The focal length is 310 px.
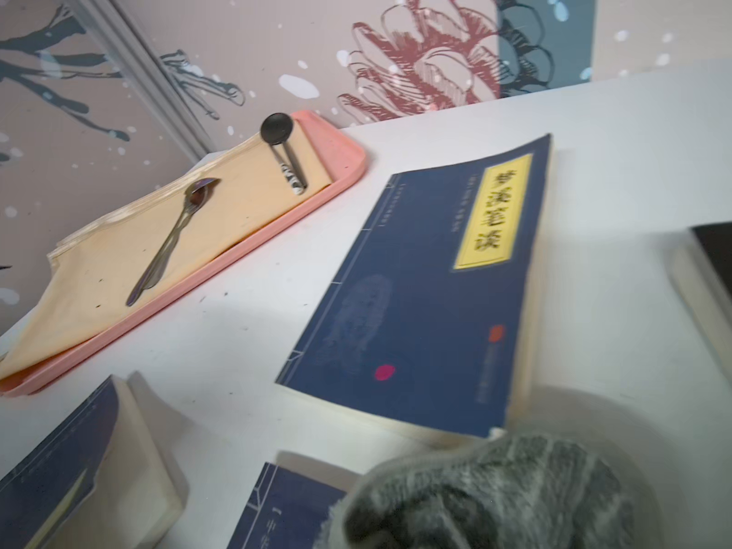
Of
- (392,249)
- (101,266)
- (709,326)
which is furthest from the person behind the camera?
(101,266)

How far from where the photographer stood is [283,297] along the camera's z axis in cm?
22.9

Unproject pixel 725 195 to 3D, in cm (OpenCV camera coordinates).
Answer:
(19.0, -3.9, 15.4)

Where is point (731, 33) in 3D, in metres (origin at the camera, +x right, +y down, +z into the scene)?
(0.296, -0.182, 0.244)

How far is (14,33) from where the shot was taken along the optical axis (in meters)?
0.434

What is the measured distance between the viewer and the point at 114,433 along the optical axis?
0.600 ft

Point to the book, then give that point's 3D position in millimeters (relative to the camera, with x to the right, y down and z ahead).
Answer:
(279, 518), at (-36, 96, 126)

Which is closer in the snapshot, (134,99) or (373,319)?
(373,319)

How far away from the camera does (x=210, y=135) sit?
580 millimetres

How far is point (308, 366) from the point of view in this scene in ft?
0.572

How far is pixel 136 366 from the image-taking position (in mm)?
242

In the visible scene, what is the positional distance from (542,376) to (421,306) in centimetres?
6.4

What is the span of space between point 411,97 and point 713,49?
279mm

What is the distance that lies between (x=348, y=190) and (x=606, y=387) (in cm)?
25.5

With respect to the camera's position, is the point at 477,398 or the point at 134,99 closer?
the point at 477,398

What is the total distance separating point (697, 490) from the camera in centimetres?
9.0

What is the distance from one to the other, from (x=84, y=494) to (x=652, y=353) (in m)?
0.280

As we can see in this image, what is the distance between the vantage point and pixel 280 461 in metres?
0.146

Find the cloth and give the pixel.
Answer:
[494,493]
